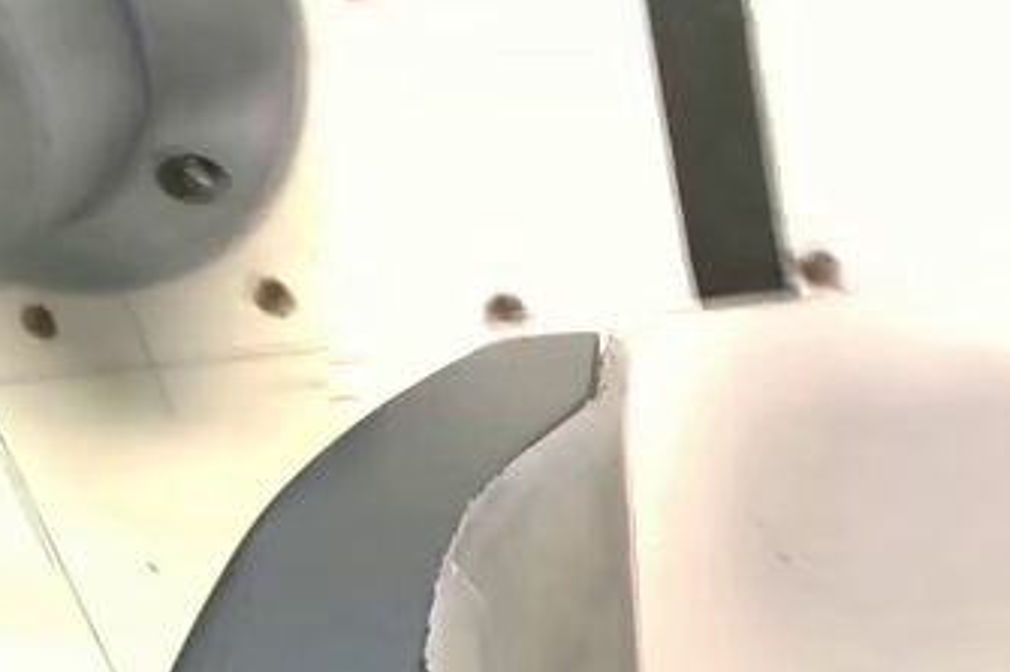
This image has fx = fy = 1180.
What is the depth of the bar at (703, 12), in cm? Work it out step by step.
Actual size ≈ 1.8 cm
Endpoints: (649, 21), (747, 6)
Size in the image = sqrt((747 - 649)^2 + (21 - 6)^2) = 99 px
Distance = focal length * actual size / size in the image = 1180 * 1.8 / 99 = 21.5 cm
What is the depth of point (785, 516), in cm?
26.3
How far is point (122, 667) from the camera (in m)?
0.32
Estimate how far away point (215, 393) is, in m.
0.27
